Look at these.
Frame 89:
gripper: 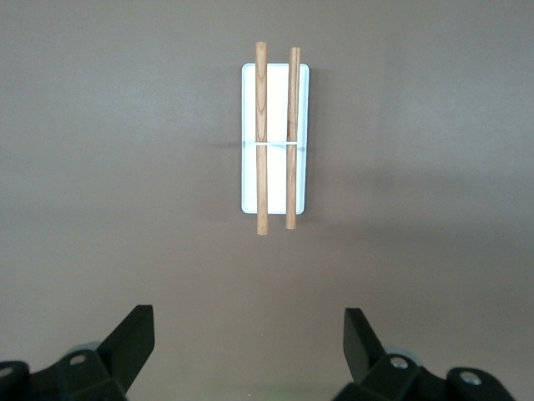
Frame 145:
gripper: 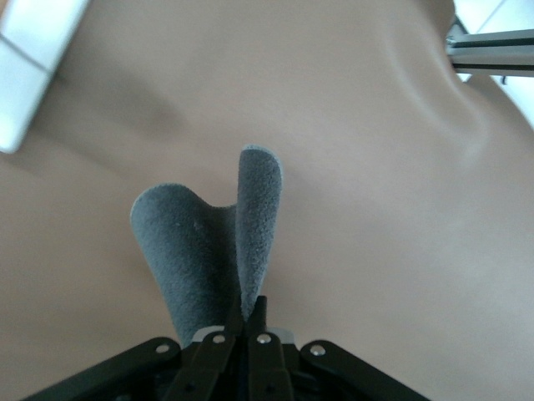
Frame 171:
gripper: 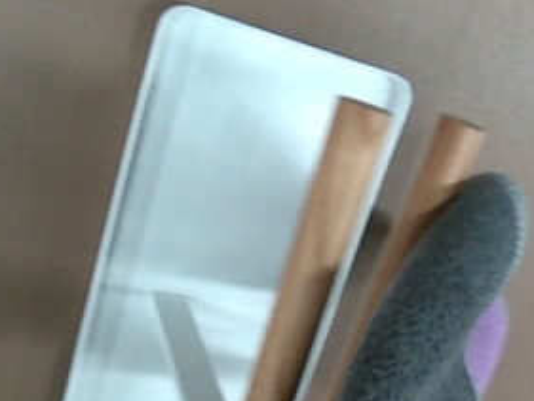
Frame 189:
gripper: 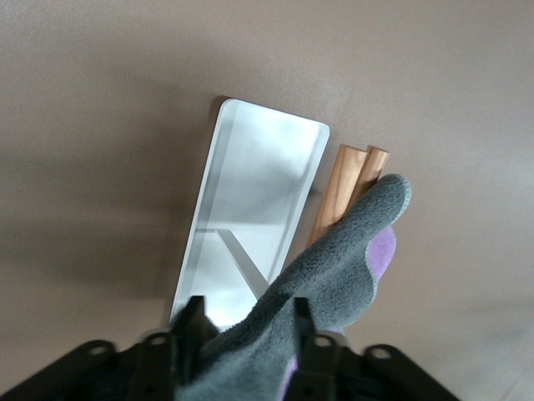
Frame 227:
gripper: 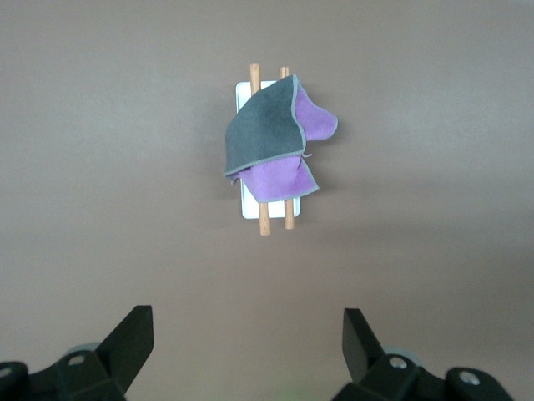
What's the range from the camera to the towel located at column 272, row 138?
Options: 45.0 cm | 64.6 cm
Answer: 45.0 cm
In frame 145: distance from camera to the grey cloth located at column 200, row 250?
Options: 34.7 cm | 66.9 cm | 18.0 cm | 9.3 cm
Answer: 18.0 cm
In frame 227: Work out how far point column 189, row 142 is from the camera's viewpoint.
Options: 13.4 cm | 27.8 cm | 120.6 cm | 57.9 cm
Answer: 57.9 cm
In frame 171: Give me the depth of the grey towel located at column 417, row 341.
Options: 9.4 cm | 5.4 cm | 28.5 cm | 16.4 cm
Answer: 16.4 cm
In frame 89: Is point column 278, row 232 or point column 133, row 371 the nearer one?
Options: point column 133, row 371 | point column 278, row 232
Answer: point column 133, row 371
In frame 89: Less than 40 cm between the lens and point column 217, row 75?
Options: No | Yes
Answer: No
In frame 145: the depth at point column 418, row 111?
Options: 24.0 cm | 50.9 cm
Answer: 50.9 cm
